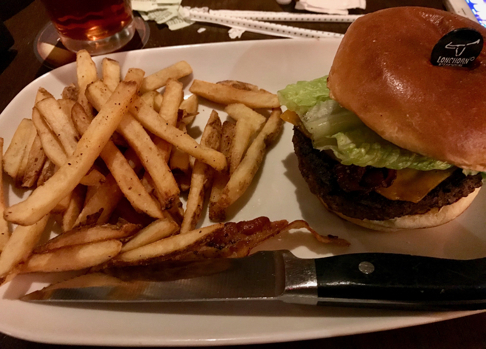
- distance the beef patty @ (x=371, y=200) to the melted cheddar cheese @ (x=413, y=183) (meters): 0.027
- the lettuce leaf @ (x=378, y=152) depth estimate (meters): 0.221
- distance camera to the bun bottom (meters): 0.248
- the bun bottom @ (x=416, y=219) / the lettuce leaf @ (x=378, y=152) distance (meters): 0.061
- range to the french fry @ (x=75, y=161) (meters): 0.211
